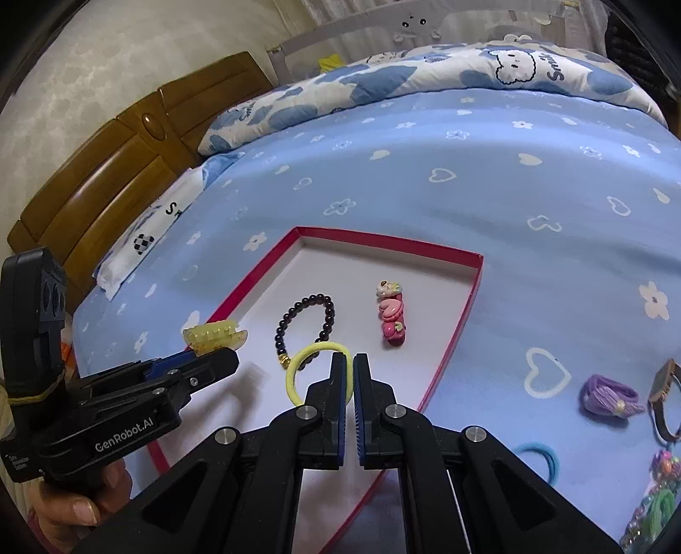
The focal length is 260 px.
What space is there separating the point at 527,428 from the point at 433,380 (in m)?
0.07

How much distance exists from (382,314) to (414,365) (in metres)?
0.05

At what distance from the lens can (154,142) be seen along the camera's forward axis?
2.776 feet

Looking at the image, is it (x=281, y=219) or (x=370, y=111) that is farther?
(x=370, y=111)

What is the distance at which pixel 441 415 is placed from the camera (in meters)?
0.14

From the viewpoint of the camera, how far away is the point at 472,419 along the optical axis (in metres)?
0.13

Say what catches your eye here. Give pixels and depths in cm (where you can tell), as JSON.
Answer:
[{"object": "yellow hair tie", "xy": [317, 371]}, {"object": "watch", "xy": [664, 396]}, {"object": "blue hair tie", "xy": [538, 458]}, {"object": "blue sheet", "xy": [510, 205], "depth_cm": 22.8}, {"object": "purple scrunchie", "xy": [610, 398]}]

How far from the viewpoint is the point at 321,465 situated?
0.07 metres

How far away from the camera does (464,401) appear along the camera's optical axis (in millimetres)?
142

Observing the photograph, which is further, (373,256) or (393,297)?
(373,256)

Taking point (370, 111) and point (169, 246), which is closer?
point (169, 246)

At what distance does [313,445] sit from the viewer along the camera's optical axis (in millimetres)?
68

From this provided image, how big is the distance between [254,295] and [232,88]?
1572 millimetres

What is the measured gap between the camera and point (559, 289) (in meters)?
0.16

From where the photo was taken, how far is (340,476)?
13.6 centimetres

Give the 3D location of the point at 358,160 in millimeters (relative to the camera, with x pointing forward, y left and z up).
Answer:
(415, -23, 228)

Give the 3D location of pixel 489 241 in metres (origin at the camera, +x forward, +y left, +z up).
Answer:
(0.212, -0.133, 0.046)

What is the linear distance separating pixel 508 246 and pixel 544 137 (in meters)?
0.30
